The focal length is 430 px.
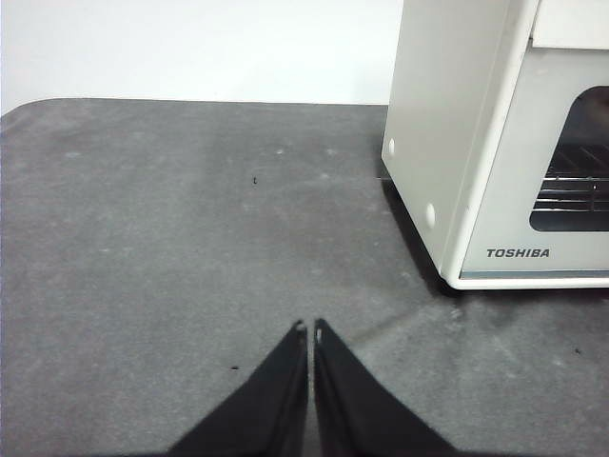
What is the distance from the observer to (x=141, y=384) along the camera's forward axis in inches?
9.45

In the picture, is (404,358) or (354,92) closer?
(404,358)

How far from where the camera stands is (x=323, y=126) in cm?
60.7

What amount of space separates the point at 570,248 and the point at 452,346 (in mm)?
100

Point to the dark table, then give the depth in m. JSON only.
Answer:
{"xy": [172, 239], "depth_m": 0.359}

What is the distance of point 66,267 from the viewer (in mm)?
322

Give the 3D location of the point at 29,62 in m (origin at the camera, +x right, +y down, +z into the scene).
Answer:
(-0.407, -0.241, 0.625)

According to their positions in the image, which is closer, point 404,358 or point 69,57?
point 404,358

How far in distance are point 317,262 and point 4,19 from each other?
58.8 centimetres

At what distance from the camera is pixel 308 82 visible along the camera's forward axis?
2.214 feet

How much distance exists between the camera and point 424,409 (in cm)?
23.4

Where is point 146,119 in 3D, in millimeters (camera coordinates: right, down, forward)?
(-229, -151, 599)

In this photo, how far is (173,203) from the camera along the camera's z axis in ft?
1.344

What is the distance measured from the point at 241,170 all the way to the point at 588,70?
339 mm

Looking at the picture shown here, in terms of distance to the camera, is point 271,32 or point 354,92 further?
point 354,92

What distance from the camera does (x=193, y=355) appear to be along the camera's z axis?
0.258 metres

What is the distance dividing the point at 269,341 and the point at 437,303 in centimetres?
12.2

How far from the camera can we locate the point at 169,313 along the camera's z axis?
0.286 metres
